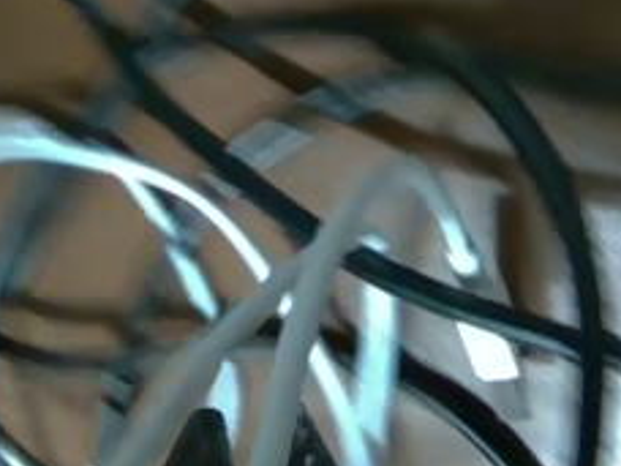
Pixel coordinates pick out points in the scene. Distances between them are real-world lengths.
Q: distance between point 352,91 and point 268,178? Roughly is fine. Measured point to point, point 352,91 and point 268,178 are 2 cm apart.
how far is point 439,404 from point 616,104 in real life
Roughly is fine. The estimated distance from point 439,404 to point 616,104 is 6 cm.
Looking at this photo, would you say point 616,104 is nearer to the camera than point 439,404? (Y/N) Y
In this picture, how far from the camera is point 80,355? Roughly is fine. Measured from the camera, point 80,355 is 20 cm away.
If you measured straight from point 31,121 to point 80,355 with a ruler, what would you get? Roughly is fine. The real-world distance between point 31,121 and point 80,355 is approximately 5 cm.
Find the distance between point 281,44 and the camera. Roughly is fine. In this image, the depth of point 281,44 is roughly 15 cm.
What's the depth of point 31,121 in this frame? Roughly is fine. The distance between the lens and point 31,121 is 18 cm.
